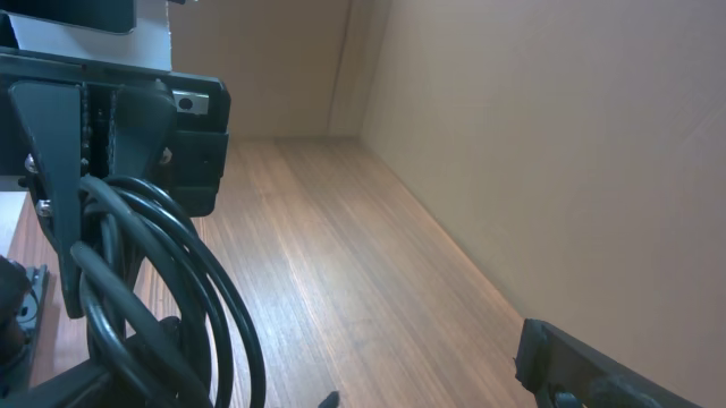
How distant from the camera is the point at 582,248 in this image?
59.1cm

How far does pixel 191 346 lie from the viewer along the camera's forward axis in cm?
8.3

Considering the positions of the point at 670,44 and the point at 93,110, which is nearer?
the point at 93,110

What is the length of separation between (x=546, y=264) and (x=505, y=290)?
107 millimetres

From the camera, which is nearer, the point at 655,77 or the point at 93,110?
the point at 93,110

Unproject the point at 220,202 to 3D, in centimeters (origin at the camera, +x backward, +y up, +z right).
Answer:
(-77.1, 0.2, -29.1)

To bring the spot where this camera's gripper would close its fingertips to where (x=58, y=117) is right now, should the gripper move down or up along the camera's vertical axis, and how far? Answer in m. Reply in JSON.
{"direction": "up", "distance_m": 0.064}

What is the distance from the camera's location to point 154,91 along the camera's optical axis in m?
0.146

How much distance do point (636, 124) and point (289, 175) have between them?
68.7 cm

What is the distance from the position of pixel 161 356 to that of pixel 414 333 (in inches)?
22.75

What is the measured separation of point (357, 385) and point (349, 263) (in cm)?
23.8

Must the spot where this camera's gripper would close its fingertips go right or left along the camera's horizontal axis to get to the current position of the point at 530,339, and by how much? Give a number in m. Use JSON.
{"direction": "right", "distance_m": 0.043}

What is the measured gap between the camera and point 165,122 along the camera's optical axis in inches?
5.56

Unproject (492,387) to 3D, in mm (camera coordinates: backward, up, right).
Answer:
(-562, -283, 206)

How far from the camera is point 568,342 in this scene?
0.077 meters

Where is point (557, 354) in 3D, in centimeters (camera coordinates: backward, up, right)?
(-7.9, -3.3, 4.3)

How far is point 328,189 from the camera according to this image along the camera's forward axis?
0.891 meters

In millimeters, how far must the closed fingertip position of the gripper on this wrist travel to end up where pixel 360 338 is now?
520

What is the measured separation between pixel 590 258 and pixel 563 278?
0.062 meters

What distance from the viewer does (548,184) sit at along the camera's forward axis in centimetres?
63.0

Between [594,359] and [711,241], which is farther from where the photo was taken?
[711,241]

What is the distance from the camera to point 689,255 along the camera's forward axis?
0.473 m

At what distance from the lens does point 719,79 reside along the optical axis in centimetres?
43.0

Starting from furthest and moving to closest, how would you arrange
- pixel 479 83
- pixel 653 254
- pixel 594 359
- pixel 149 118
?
pixel 479 83 → pixel 653 254 → pixel 149 118 → pixel 594 359

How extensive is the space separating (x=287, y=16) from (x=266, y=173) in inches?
14.72

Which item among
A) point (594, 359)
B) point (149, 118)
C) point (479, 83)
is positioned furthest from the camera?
point (479, 83)

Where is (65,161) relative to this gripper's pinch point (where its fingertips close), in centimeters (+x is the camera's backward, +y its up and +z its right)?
(-2.1, 4.8, -9.3)
